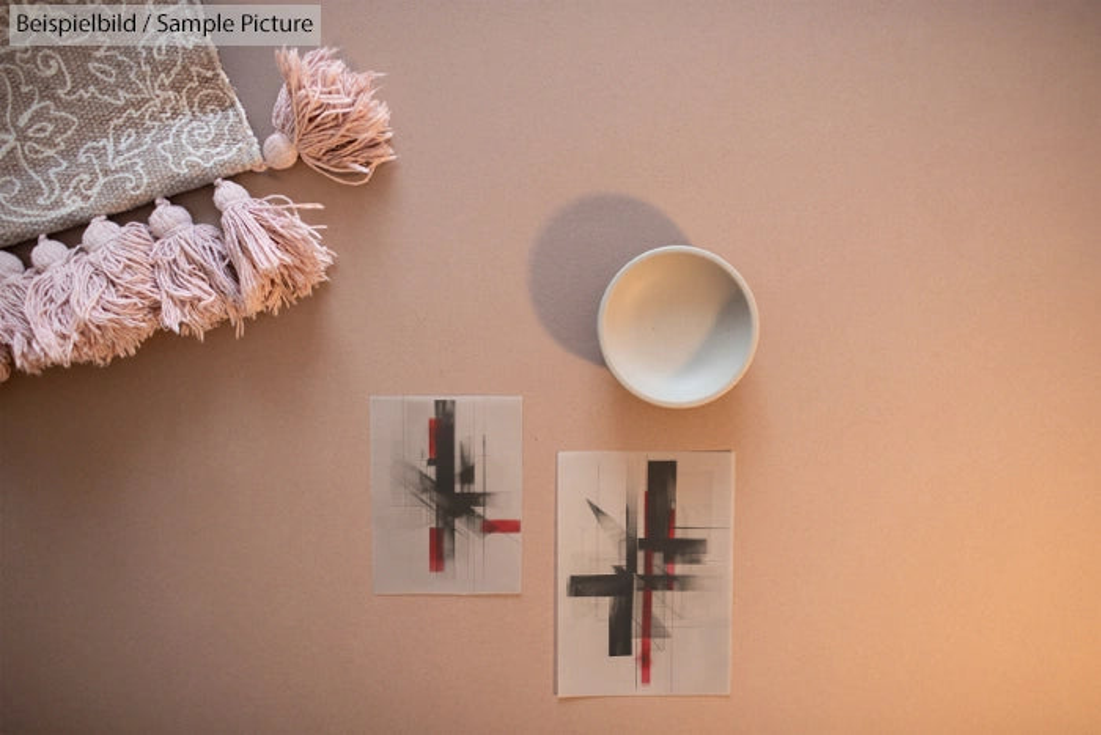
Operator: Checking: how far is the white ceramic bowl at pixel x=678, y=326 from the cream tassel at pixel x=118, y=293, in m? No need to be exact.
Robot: 0.34 meters.
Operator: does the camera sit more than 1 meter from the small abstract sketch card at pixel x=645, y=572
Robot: No.
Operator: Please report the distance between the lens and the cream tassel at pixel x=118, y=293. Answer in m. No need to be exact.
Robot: 0.53 meters.
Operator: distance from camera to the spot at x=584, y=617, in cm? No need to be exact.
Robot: 58 centimeters.
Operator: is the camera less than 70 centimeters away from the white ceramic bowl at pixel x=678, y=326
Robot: Yes.
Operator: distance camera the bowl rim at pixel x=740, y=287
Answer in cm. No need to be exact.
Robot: 54 centimeters.
